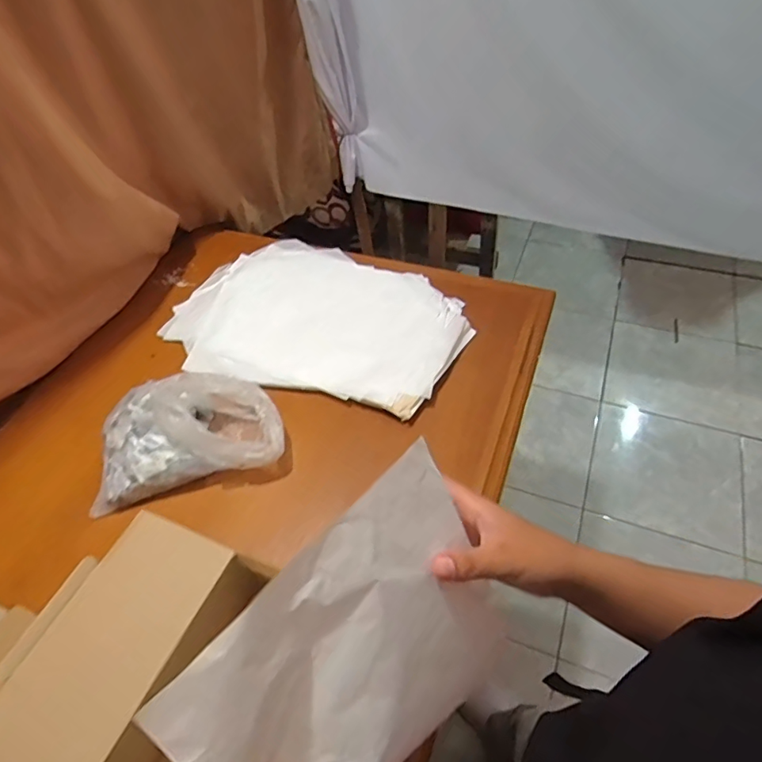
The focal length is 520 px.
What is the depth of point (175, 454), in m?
0.680
